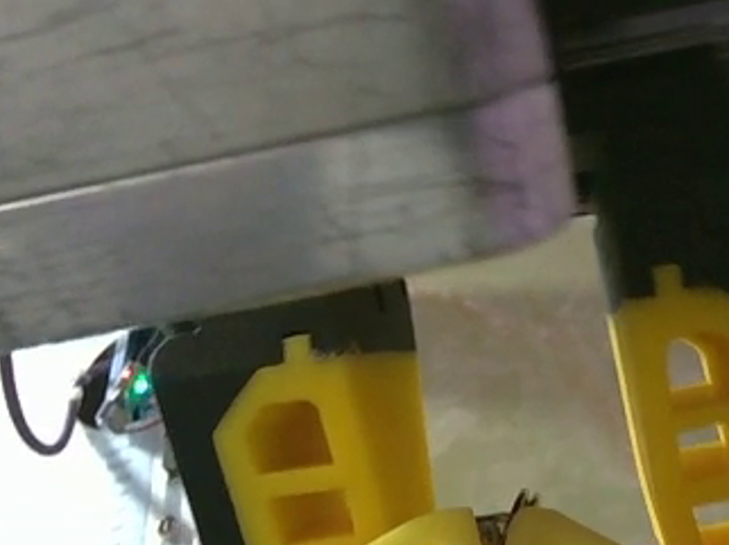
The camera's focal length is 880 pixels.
- depth of the point at (342, 444): 12 cm
- depth of the point at (487, 367): 46 cm
- depth of the point at (589, 485): 39 cm
- depth of the point at (186, 362): 12 cm
- depth of the point at (118, 428): 54 cm
